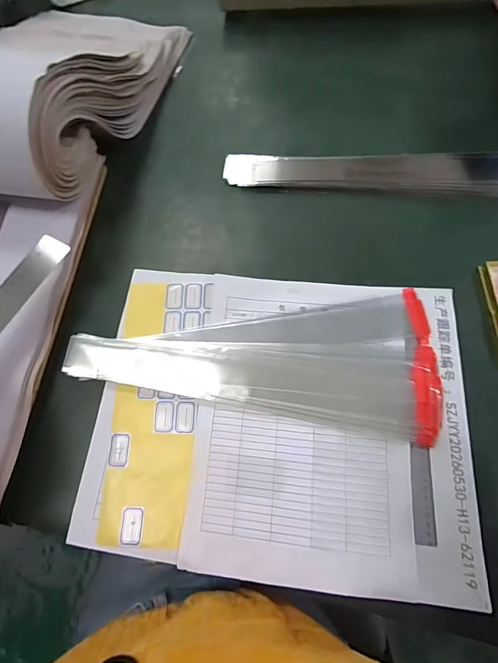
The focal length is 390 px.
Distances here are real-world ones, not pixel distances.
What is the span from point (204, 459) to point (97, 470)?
109 mm

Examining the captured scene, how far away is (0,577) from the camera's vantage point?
0.999 m

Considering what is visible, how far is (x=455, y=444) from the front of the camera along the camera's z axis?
382 mm

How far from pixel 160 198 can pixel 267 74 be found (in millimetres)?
237

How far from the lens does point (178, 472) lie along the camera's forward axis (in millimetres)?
384

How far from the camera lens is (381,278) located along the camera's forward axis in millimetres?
441

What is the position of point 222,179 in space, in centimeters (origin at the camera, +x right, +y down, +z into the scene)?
(-3.5, -19.5, 49.1)

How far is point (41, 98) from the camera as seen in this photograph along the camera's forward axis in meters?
0.347

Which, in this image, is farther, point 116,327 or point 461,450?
point 116,327

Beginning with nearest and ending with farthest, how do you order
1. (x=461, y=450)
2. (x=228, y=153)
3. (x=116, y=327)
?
(x=461, y=450)
(x=116, y=327)
(x=228, y=153)

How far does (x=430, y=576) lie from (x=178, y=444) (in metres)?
0.248

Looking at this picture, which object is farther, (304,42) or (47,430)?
(304,42)

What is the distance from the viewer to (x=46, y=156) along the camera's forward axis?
14.63 inches

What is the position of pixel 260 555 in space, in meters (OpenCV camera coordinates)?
(0.009, 0.198, 0.354)

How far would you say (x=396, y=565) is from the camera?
0.349m

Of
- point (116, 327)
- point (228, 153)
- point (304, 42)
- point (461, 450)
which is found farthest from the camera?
point (304, 42)

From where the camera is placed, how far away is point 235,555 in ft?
1.164

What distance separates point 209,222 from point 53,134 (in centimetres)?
18.7

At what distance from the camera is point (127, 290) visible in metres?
0.446

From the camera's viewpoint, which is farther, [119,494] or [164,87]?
[164,87]

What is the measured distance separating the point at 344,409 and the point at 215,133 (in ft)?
1.271

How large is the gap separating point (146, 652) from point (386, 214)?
0.455 m

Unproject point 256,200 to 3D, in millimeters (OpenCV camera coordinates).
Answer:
(8, -164, 478)
